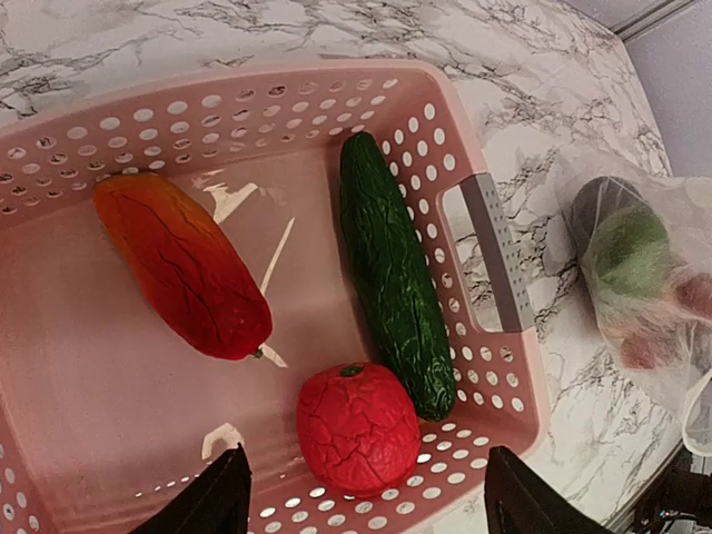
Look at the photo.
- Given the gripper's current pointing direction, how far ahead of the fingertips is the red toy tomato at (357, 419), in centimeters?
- roughly 5.2 cm
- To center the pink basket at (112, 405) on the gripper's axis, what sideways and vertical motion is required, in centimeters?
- 13.7 cm to the left, 4.6 cm down
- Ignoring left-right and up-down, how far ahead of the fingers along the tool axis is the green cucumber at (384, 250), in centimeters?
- roughly 12.3 cm
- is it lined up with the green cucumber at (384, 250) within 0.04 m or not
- yes
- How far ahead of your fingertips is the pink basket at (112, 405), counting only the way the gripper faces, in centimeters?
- roughly 5.7 cm
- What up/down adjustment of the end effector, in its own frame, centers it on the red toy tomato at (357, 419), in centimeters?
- 3.5 cm down
